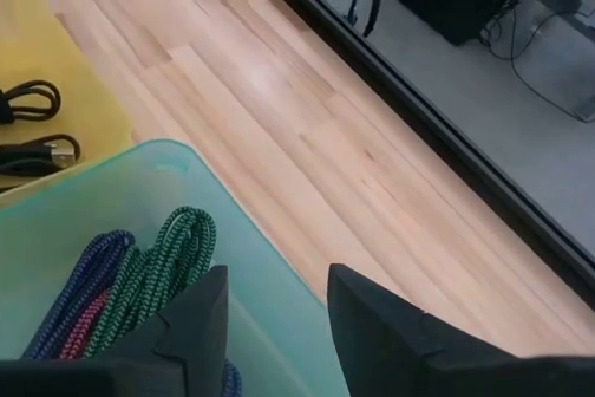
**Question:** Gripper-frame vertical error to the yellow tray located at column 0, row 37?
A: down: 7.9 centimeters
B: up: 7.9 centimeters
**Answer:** B

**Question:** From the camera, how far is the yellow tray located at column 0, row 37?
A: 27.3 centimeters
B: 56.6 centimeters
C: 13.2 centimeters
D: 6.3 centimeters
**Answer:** A

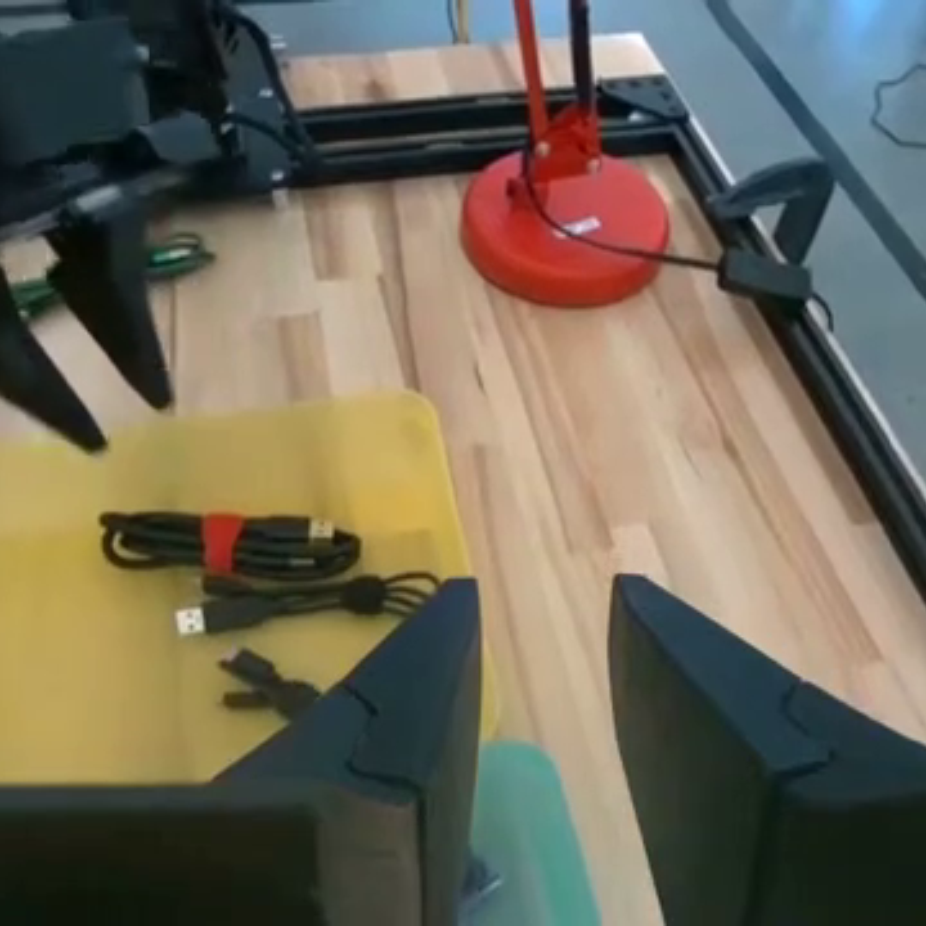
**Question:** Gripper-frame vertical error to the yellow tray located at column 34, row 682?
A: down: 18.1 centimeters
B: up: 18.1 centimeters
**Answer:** A

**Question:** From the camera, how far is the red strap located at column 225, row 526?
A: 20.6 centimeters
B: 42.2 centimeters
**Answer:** B

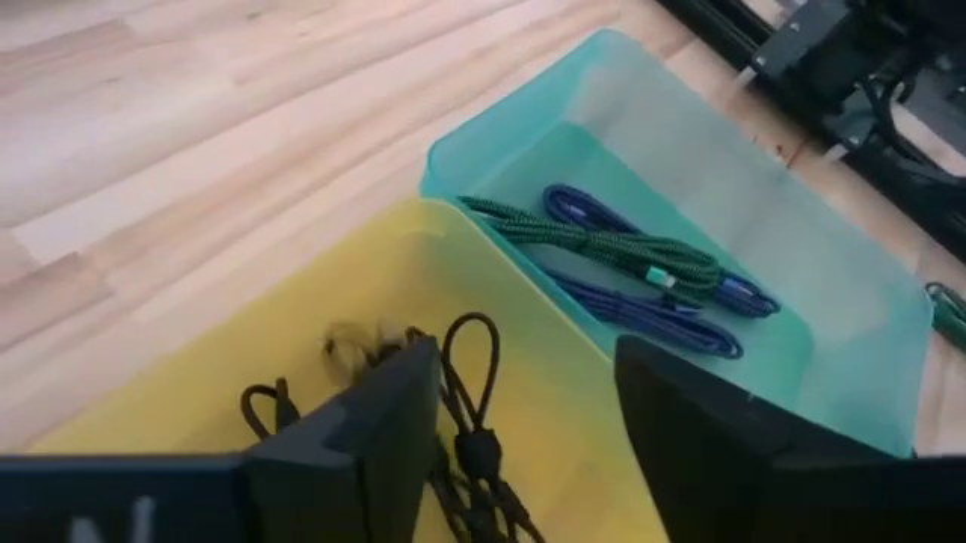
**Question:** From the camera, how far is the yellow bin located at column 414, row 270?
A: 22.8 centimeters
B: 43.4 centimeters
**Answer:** A

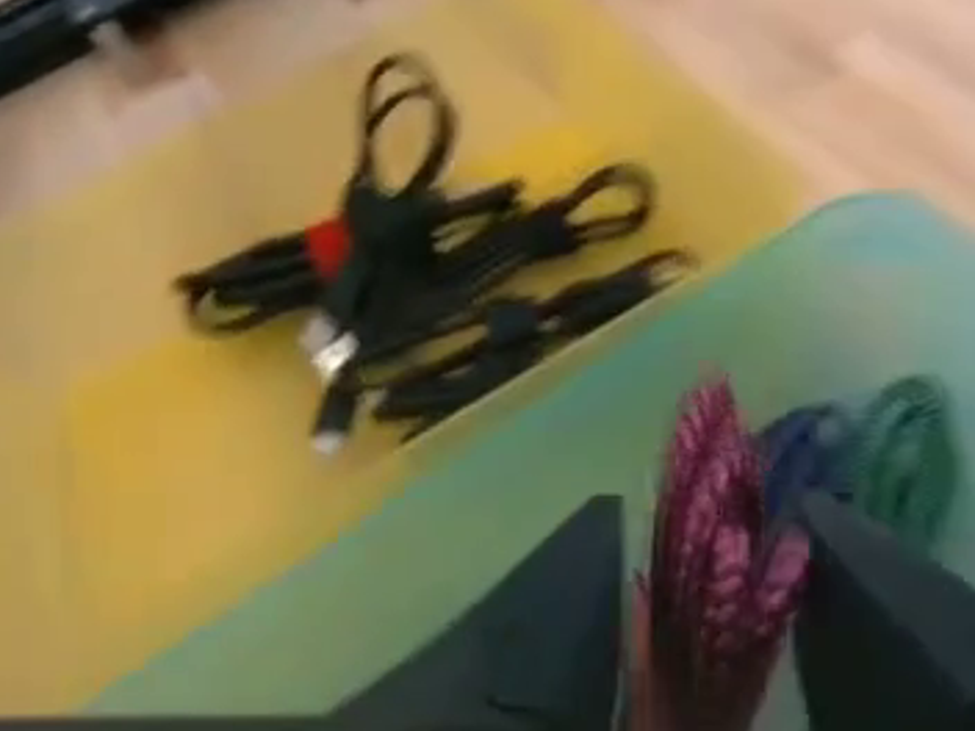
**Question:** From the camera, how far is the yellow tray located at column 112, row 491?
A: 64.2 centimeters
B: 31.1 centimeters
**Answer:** B

